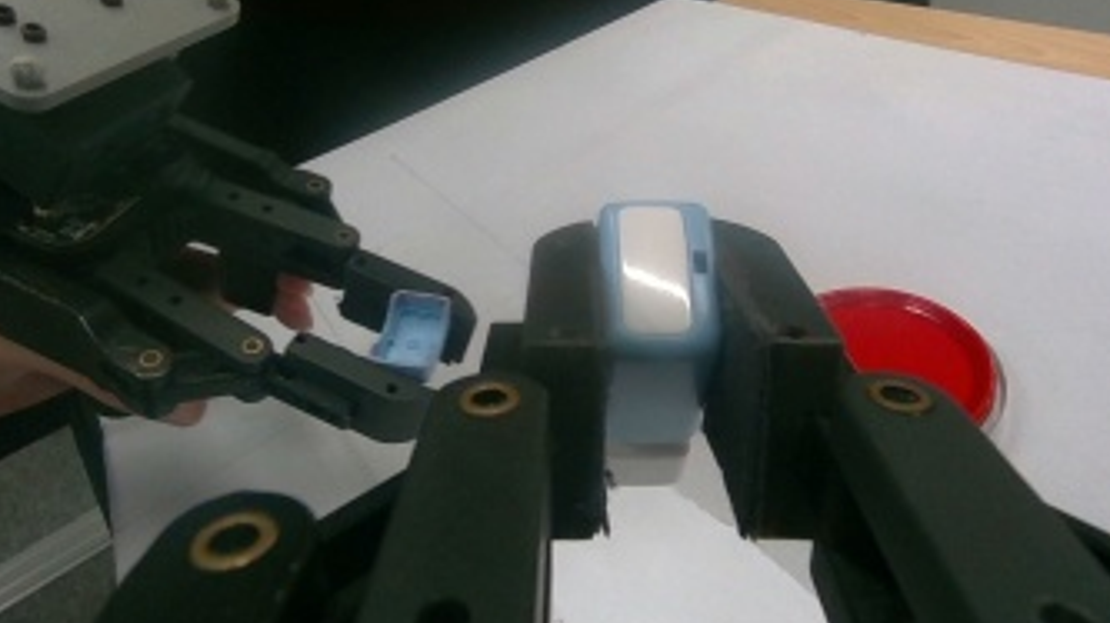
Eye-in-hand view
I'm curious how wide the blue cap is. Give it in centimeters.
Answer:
Approx. 1.7 cm.
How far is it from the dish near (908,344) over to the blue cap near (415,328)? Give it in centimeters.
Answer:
Approx. 16.5 cm.
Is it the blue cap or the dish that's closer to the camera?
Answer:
The blue cap.
